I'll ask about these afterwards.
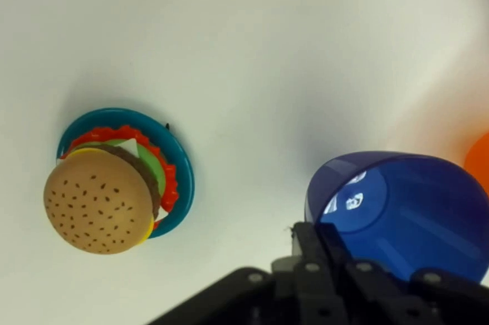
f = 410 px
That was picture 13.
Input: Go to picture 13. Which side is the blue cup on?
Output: Right
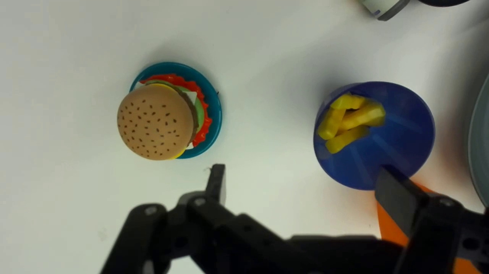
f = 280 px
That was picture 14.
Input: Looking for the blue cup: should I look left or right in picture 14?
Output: Right
